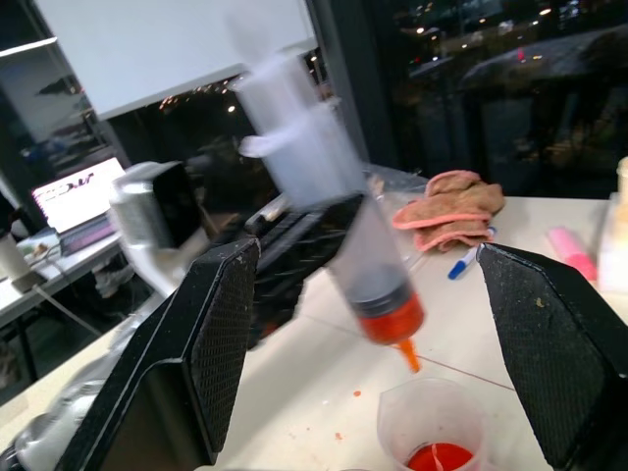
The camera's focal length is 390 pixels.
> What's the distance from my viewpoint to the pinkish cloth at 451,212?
0.608 metres.
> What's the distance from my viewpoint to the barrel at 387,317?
0.205 metres.
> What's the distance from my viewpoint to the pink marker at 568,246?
0.498 metres.
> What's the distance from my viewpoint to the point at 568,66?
0.885 metres.
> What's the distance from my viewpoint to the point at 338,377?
0.452 metres.
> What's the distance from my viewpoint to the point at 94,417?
0.054 metres.
